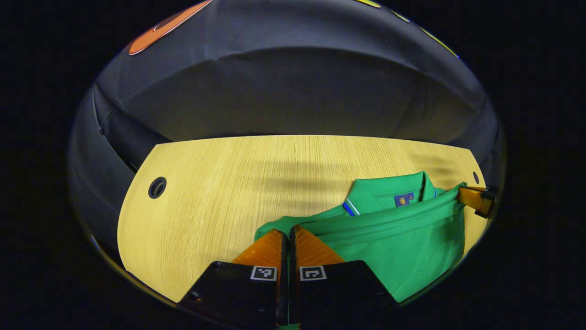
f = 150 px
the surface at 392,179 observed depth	18.0 centimetres.
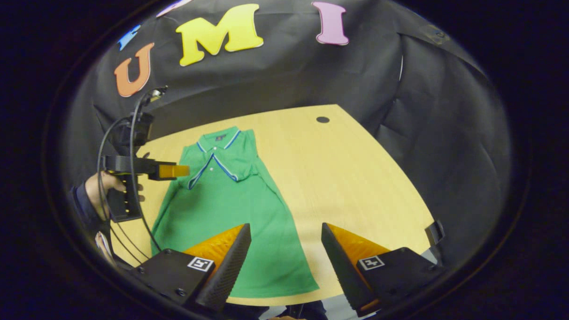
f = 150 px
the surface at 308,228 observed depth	28.0 centimetres.
